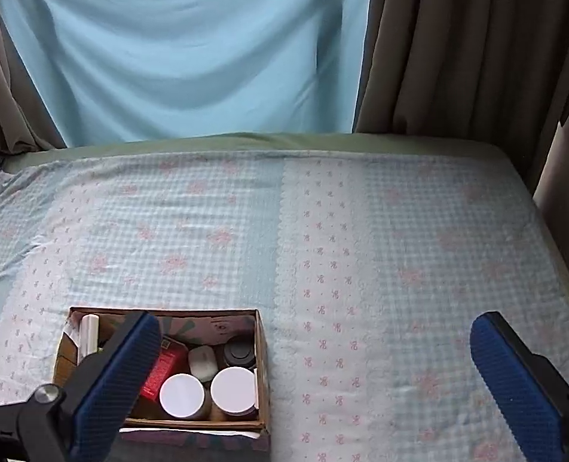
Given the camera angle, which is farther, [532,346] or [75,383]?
[532,346]

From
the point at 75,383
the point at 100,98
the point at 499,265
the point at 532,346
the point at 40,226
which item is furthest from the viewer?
the point at 100,98

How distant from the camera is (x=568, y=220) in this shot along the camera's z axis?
77.2cm

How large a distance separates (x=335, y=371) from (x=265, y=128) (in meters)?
0.856

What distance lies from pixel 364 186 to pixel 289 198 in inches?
6.58

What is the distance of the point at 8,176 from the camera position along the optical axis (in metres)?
0.887

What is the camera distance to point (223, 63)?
1015 millimetres

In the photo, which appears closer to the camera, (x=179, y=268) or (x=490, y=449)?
(x=490, y=449)

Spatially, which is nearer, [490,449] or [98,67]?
[490,449]

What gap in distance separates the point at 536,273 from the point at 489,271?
10.8 centimetres

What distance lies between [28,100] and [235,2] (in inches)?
32.00

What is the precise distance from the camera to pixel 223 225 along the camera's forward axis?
74.4 cm

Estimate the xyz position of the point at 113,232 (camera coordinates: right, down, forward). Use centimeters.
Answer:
(-38.0, 0.7, 75.3)

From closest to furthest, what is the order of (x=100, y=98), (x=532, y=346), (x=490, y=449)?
(x=490, y=449) < (x=532, y=346) < (x=100, y=98)

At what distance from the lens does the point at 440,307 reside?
584 millimetres

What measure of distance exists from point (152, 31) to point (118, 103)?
0.300 meters

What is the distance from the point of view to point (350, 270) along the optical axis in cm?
65.2

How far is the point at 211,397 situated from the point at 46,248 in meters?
0.541

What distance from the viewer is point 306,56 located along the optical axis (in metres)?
0.984

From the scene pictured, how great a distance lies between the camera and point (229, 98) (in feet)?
3.614

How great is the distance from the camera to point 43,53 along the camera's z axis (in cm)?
97.2

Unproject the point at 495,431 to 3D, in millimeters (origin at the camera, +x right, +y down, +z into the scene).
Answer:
(309, 312, 427)

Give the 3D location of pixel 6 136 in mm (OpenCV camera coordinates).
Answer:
(-953, -297, 948)
